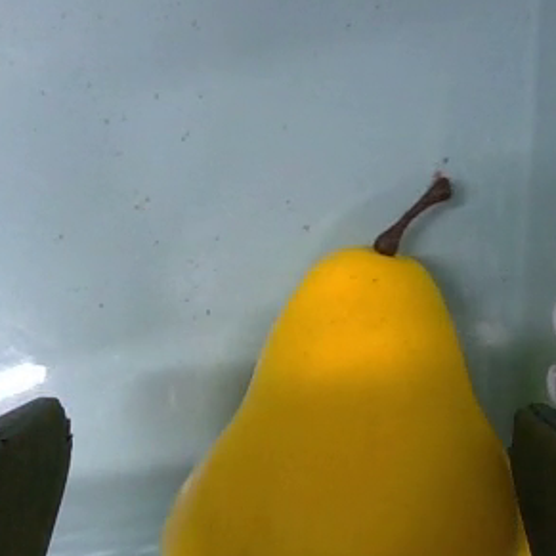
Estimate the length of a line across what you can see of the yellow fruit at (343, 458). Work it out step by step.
Real span ≈ 6.1 cm
Edge pixels: (178, 495), (490, 427)
Apparent span = √((490 - 178)² + (495 - 427)²) = 319 px
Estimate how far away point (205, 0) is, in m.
0.15
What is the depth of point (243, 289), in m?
0.17
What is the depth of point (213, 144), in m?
0.16
